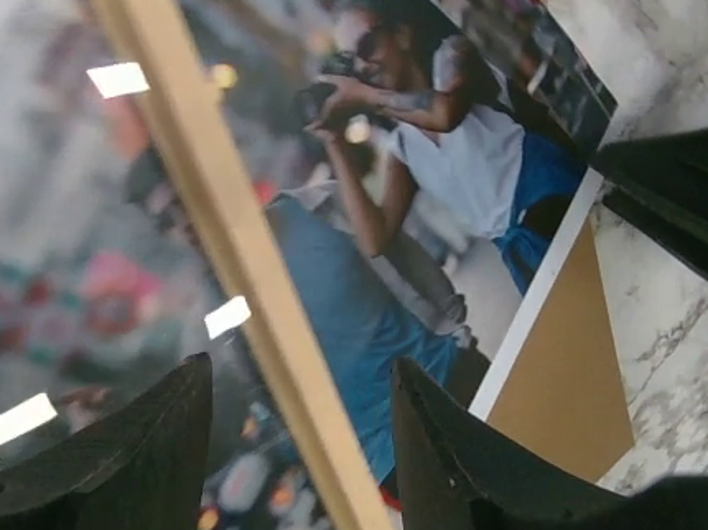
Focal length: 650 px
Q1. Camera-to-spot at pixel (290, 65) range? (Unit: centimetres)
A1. around 25.5 centimetres

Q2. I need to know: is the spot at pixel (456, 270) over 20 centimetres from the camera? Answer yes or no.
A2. yes

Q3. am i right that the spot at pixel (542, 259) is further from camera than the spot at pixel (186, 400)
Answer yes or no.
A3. yes

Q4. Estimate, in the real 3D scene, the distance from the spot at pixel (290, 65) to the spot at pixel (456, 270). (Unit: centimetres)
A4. around 12.9 centimetres

